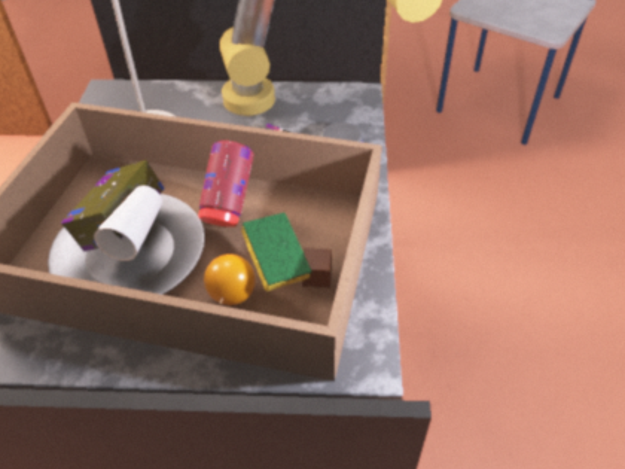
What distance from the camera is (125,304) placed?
848mm

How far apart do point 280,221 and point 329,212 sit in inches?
6.45

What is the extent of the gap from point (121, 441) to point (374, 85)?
948 millimetres

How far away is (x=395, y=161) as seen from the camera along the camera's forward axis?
2.32 m

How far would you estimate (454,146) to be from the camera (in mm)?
2375

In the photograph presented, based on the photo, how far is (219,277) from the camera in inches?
35.71

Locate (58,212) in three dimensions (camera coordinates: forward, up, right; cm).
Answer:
(110.7, 4.2, -47.0)

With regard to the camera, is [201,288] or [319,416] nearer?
[319,416]

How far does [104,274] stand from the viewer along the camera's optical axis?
39.44 inches

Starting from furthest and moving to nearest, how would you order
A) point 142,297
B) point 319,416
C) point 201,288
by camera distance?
1. point 201,288
2. point 142,297
3. point 319,416

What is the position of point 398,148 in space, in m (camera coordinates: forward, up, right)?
(2.374, 0.347, 0.344)

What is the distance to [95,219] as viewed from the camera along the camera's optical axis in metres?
0.93

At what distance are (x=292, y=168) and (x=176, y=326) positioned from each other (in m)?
0.39

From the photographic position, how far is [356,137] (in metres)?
1.19

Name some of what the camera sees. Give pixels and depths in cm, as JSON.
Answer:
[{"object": "jar", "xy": [225, 183], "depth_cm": 94.8}, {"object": "sponge", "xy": [276, 250], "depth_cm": 92.7}, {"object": "block", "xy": [319, 267], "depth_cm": 95.1}, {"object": "box", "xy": [107, 201], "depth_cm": 94.6}]

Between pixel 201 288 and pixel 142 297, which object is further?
pixel 201 288

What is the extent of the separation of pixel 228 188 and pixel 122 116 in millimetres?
318

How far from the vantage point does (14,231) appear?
102.1 centimetres
